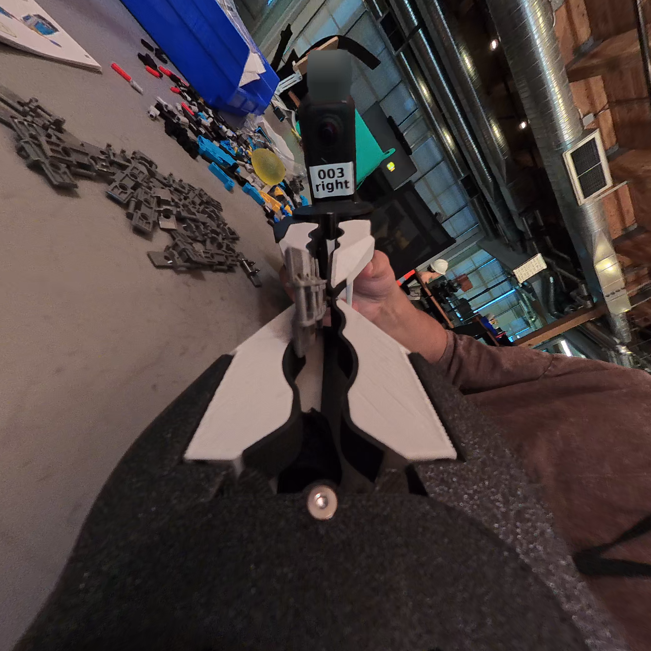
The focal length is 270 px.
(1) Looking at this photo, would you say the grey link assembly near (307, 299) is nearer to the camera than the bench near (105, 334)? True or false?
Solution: True
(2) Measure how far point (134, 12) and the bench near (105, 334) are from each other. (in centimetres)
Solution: Around 53.6 cm
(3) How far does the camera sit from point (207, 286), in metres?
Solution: Around 0.206 m
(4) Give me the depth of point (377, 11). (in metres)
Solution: Around 4.872 m
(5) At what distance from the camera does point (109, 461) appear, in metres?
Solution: Around 0.107 m
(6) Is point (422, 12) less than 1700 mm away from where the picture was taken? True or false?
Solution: False
